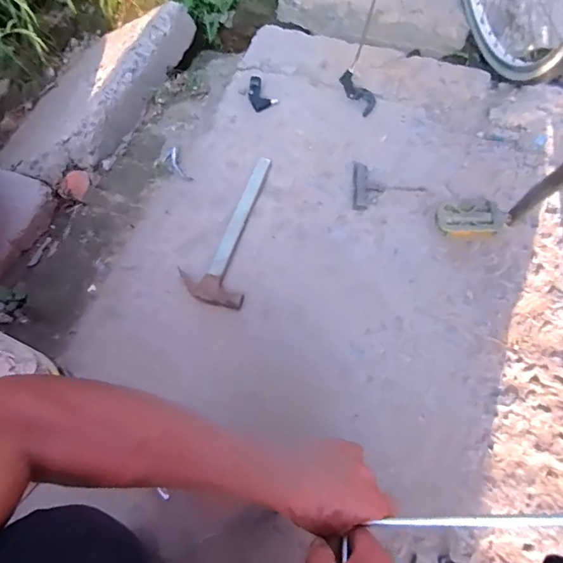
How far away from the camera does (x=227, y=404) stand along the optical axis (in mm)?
618

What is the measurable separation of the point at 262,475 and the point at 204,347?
32.9 cm

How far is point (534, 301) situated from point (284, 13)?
1.010 m

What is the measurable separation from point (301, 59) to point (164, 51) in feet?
1.183

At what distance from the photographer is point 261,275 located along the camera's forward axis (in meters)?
0.713

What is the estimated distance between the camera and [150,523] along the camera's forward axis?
1.819 ft

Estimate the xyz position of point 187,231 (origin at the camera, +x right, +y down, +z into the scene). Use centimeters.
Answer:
(-17.8, -9.6, 76.3)

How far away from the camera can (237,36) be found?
47.14 inches

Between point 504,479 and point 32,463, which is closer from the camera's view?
point 32,463

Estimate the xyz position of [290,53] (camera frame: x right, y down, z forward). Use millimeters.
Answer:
(21, -554, 974)

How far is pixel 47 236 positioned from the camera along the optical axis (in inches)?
33.25

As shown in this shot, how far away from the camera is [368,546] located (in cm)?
33.8

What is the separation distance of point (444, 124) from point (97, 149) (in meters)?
0.767

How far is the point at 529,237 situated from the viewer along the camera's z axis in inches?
27.94

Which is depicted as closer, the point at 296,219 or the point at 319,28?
the point at 296,219

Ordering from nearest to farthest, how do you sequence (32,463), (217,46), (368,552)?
(32,463), (368,552), (217,46)

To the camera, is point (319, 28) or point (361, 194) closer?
point (361, 194)

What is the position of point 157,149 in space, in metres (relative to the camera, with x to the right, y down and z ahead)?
(-0.265, -0.281, 0.855)

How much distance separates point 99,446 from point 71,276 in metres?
0.536

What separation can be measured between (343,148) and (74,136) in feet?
1.945

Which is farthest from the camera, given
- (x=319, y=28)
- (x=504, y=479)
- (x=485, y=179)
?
(x=319, y=28)

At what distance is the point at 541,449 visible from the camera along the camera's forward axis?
22.20 inches

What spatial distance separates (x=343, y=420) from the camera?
0.597 meters
